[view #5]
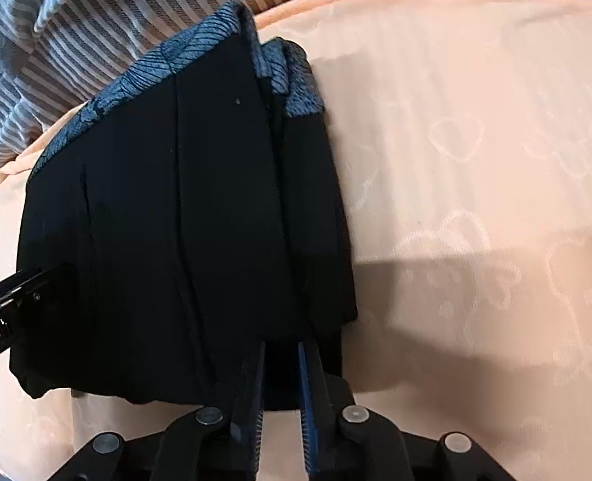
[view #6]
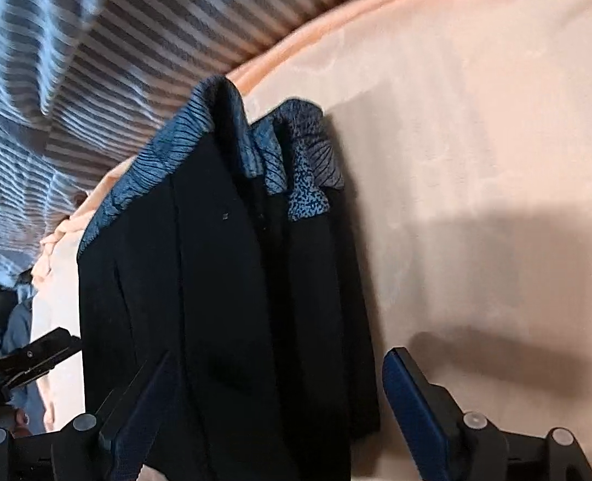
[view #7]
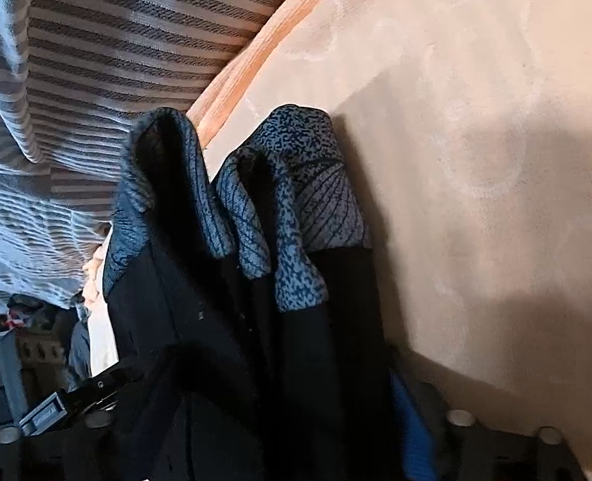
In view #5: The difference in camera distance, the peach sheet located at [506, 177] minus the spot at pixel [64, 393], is -0.10 m.
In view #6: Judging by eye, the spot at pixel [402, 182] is 0.16 m from the camera.
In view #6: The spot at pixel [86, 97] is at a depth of 0.22 m.
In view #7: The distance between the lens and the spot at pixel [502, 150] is 0.09 m.
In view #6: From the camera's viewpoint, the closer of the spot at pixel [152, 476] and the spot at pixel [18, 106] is the spot at pixel [18, 106].
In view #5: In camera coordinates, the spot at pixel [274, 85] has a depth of 0.15 m.
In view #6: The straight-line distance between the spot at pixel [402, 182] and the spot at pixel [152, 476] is 0.37 m.
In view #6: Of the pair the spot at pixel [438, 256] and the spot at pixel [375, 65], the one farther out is the spot at pixel [375, 65].
